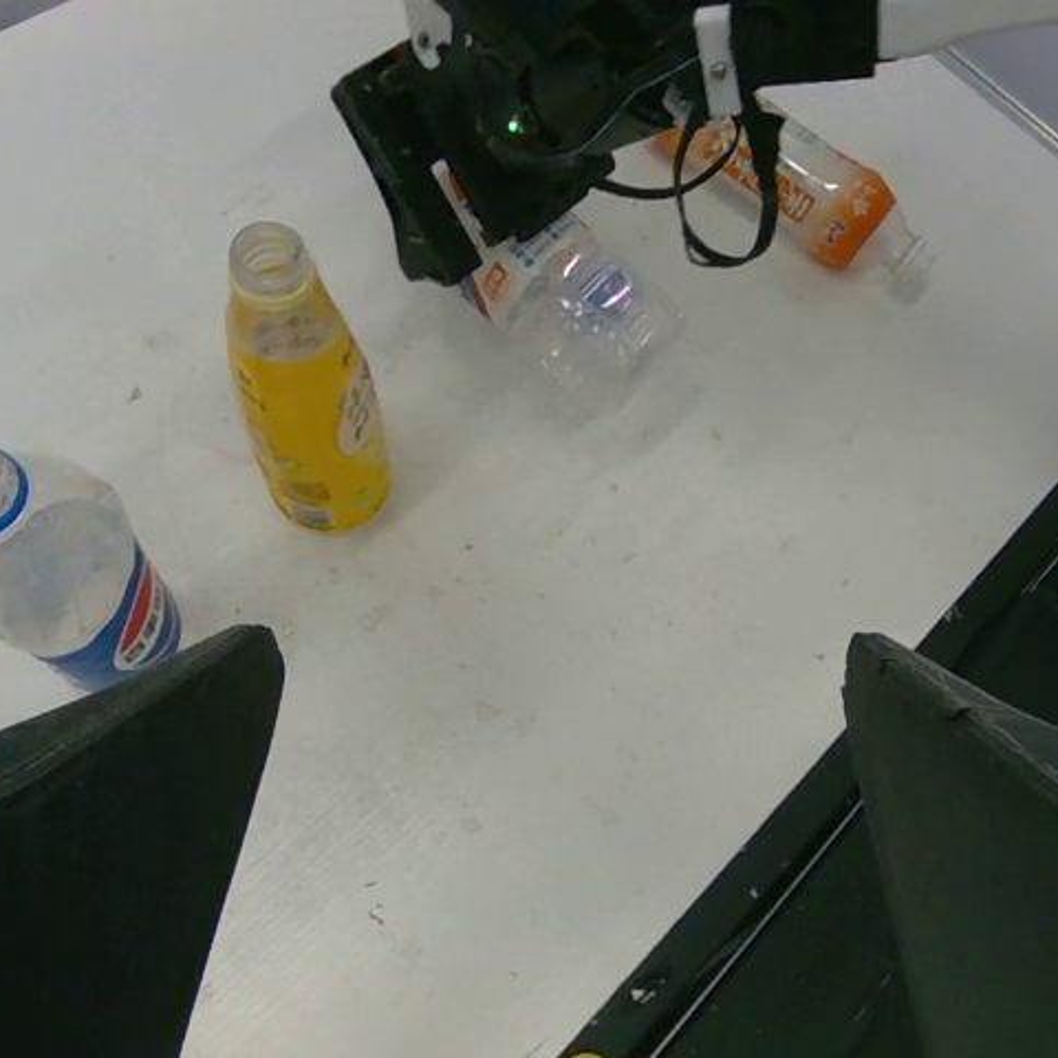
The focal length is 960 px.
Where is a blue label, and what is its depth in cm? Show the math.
Pixel: (139, 640)
Edges: (83, 687), (166, 590)
Span in pixels = sqrt((166 - 83)**2 + (687 - 590)**2) = 128 px
True span ~ 5.1 cm
Depth = focal length * true span / span in pixels = 960 * 5.1 / 128 = 38.2 cm
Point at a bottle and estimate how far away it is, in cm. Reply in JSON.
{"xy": [62, 583], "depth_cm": 32.8}
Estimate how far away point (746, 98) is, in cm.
32.5
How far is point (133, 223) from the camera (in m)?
0.589
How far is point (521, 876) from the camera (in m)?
0.484
